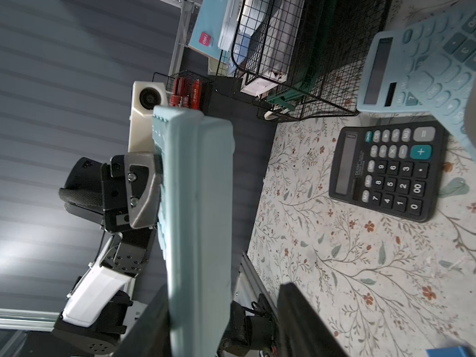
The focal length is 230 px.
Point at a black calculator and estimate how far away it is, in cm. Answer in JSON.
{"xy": [386, 158], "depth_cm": 33.0}
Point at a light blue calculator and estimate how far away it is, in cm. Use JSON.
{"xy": [423, 62], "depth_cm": 30.2}
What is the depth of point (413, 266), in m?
0.28
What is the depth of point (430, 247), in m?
0.27
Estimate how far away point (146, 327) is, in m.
0.06
